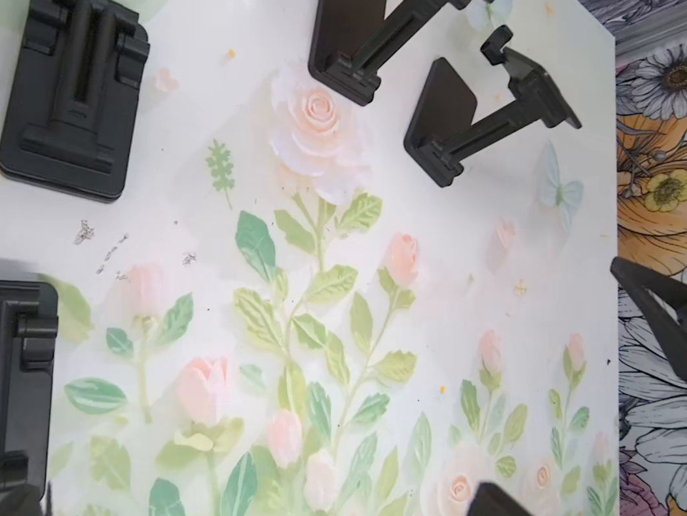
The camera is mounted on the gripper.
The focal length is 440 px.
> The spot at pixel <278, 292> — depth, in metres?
0.341 m
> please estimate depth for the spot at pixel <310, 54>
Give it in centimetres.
38.4 cm
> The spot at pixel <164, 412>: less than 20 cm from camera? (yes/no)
no
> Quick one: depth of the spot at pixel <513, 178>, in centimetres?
57.9 cm
